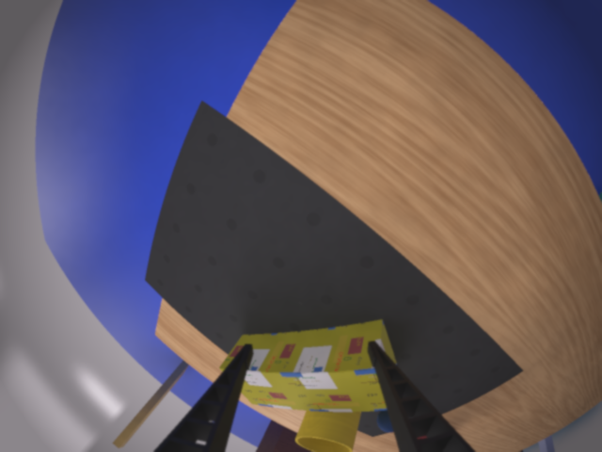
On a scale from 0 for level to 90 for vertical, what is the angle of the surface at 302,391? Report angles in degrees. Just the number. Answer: 0
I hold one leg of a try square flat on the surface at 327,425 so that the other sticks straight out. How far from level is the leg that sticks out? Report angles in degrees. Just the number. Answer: 0
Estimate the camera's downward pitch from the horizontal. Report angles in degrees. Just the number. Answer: 62
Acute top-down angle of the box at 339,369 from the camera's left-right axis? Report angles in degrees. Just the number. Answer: 25
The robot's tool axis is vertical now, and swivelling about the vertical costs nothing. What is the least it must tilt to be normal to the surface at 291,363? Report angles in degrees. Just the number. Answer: 90
